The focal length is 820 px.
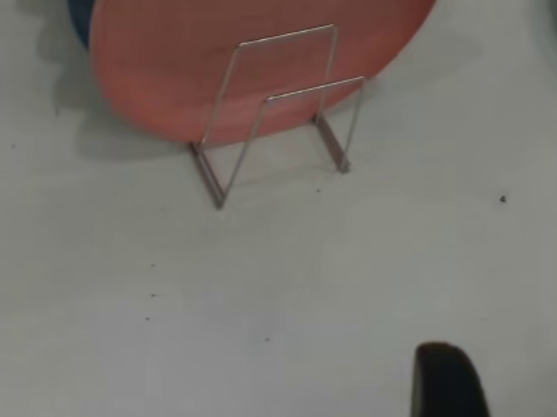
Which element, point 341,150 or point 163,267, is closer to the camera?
point 163,267

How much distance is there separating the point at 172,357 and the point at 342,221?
5.23 inches

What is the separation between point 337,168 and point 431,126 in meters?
0.076

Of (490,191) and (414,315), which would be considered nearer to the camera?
(414,315)

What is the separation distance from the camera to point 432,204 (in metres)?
0.516

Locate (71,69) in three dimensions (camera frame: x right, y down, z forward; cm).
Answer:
(-12.8, -8.7, 51.4)

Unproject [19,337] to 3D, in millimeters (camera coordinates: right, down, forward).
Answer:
(-135, 67, 434)

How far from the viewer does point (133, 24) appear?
413 mm

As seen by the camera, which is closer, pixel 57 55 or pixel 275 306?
pixel 275 306

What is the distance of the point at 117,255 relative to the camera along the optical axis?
0.464m

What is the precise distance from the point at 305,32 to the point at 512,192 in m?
0.174

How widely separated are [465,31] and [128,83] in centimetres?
26.6

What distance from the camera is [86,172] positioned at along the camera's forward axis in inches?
19.07

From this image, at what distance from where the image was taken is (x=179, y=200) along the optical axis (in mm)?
487

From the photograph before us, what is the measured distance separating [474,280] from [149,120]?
0.215 metres

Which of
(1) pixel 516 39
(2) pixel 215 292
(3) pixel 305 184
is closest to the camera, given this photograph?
(2) pixel 215 292

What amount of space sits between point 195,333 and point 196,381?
0.027 m

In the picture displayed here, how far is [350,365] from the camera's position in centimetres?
45.8

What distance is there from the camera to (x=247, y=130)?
50.7 cm

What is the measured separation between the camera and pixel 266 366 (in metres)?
0.449

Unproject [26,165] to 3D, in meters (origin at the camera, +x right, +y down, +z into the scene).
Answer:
(-0.145, -0.025, 0.480)

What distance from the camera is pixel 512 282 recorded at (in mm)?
501

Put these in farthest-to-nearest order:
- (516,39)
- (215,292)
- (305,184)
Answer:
(516,39), (305,184), (215,292)
